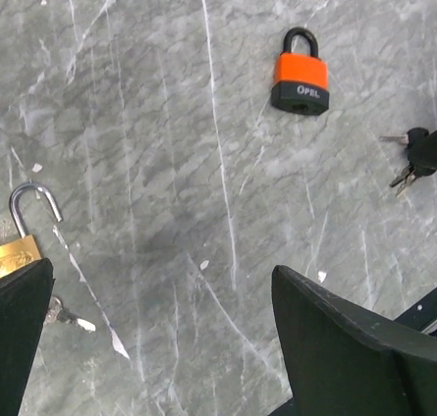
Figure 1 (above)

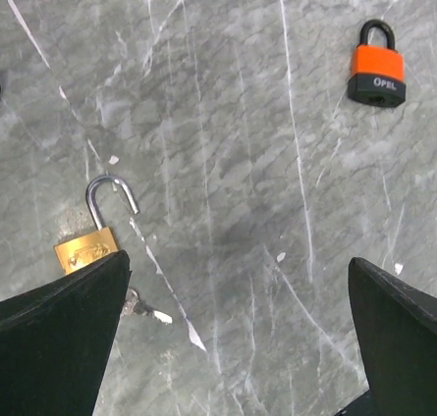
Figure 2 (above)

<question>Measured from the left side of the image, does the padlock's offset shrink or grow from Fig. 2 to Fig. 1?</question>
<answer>shrink</answer>
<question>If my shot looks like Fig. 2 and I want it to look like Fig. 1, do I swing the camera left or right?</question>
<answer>right</answer>
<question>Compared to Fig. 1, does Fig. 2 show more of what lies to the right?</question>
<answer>no</answer>
